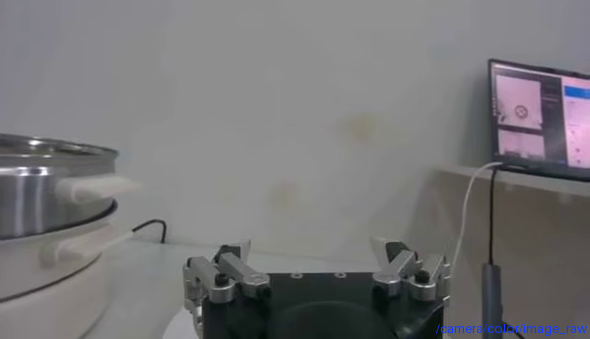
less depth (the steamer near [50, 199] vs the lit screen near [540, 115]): steamer
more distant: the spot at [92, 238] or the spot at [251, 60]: spot at [251, 60]
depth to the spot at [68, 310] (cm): 32.0
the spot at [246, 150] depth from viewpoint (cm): 68.0
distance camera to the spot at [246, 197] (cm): 68.9
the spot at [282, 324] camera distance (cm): 12.6
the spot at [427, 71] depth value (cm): 68.4
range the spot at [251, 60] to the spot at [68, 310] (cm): 54.0
